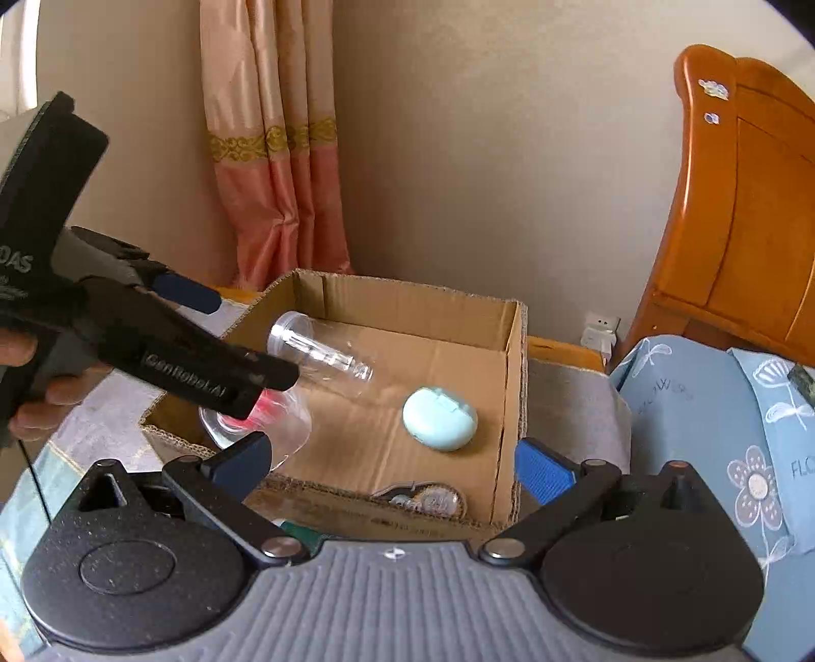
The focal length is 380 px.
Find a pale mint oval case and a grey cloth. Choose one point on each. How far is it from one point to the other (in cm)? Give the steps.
Pale mint oval case: pixel (437, 419), depth ≈ 28.4 cm
Grey cloth: pixel (578, 414), depth ≈ 34.1 cm
Difference in the image plane ≈ 15.1 cm
Depth difference = 34.1 − 28.4 = 5.7 cm
Distance = √(difference in the image plane² + depth difference²) = √(15.1² + 5.7²) = 16.1 cm
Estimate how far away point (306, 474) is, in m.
0.27
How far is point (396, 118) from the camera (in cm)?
77.2
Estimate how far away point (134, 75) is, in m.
0.39
